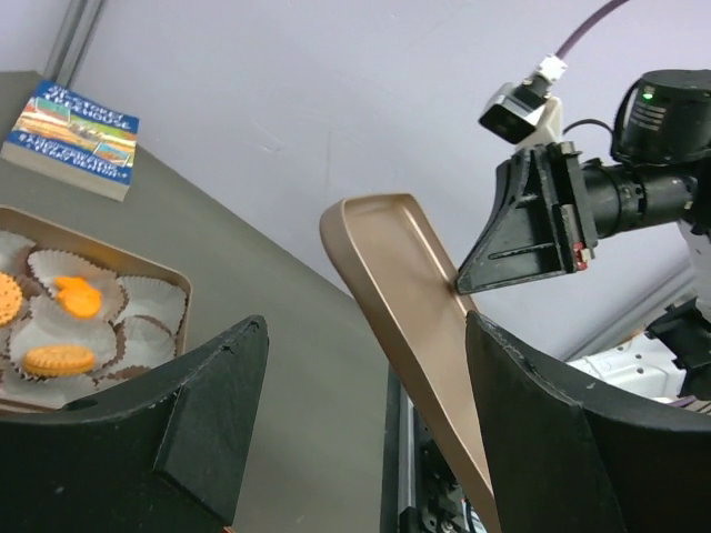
(1) I need to line up with the orange cookie @ x=60, y=360. How far sideways? Reply in plain English.
Solution: The left-right offset of the orange cookie @ x=60, y=360 with respect to the end effector is 0.238 metres to the left.
(2) Estimate how much forward motion is left before the fingertips draw level with the orange cookie @ x=60, y=360. Reply in plain English.
Solution: The orange cookie @ x=60, y=360 lies ahead of the gripper tips, along the gripper axis, by 0.078 metres.
